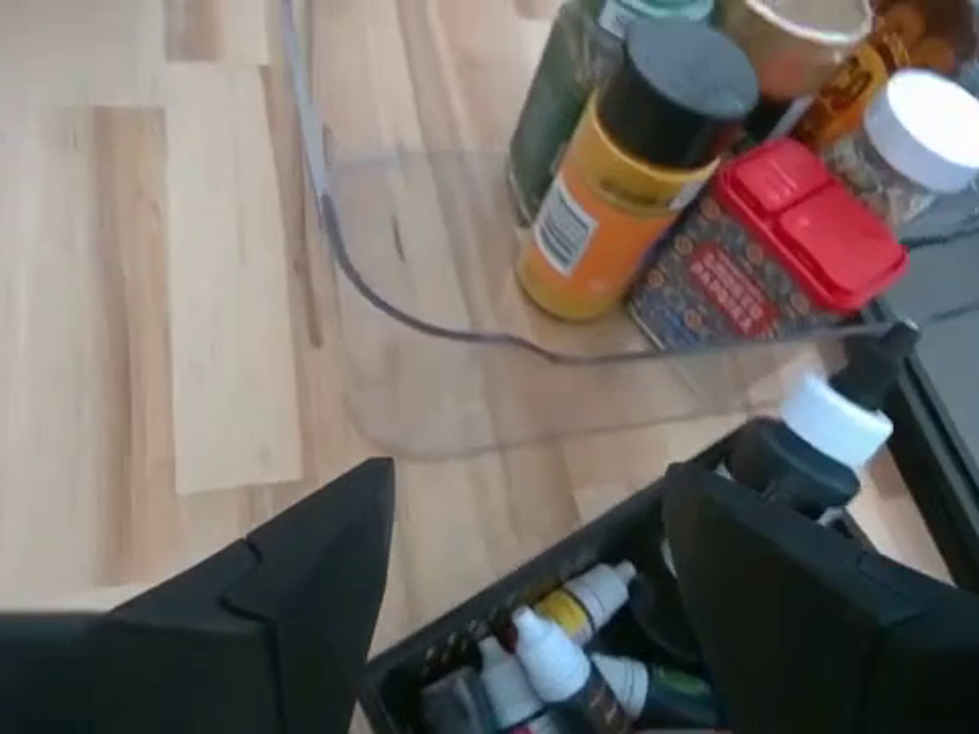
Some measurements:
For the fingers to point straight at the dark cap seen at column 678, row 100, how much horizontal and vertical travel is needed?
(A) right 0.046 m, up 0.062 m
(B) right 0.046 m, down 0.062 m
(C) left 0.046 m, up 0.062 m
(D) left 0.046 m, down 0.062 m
A

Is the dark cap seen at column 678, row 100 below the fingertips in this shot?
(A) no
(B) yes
A

